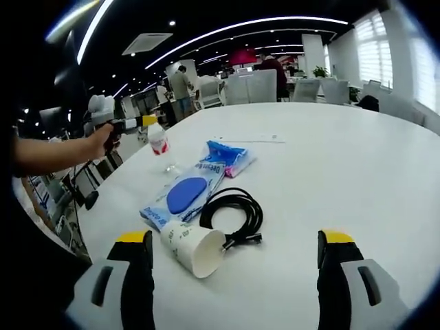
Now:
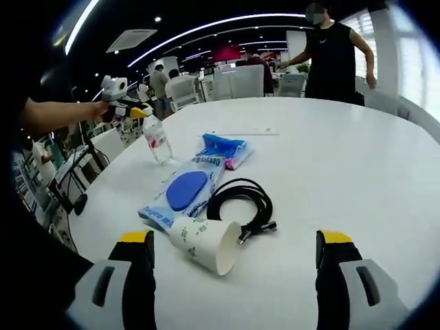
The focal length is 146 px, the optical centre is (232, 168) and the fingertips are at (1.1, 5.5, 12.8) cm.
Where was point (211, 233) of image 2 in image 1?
[191, 238]
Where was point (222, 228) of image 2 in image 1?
[201, 236]
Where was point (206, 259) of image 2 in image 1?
[187, 262]
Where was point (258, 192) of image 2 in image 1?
[249, 200]
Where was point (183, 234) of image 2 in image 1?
[170, 236]
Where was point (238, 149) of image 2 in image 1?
[238, 157]
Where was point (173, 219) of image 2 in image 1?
[169, 221]
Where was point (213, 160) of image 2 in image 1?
[214, 167]
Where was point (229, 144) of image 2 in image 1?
[231, 151]
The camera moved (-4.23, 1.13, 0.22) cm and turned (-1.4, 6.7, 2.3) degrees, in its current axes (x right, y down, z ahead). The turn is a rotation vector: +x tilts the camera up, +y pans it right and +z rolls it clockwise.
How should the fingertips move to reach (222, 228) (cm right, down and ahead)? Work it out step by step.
Match in image 1: (201, 236)
Lens distortion: small
With the camera's turn undone = (201, 236) rotated by (1.4, -6.7, -2.3) degrees = (186, 235)
Disparity in x = 186 − 222 = -36 px
Pixels from centre = 186 − 232 = -46 px
Depth = (focal length × move right − pixels from centre × move ahead) ÷ disparity = (146 × (-4.23) − (-46) × 0.22) ÷ (-36) = (-617.58 − (-10.12)) ÷ (-36) = -607.46 ÷ (-36) = 16.9 cm
Right of the camera ≈ -1.2 cm
Down from the camera ≈ 7.4 cm
Offset = (right, down, depth) − fingertips = (-1.2, 7.4, 16.9) − (1.1, 5.5, 12.8) = (-2.3, 1.9, 4.1) cm
Would the fingertips close on that exact spot? no
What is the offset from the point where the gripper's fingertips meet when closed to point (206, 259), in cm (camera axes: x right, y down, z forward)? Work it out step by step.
Match in image 1: (187, 262)
Lens distortion: too large to triangulate
Depth by eye ≈ 14.5 cm
Right of the camera ≈ -3.0 cm
Down from the camera ≈ 10.6 cm
Offset = (right, down, depth) − fingertips = (-3.0, 10.6, 14.5) − (1.1, 5.5, 12.8) = (-4.1, 5.1, 1.7) cm
Would the fingertips close on that exact spot? no
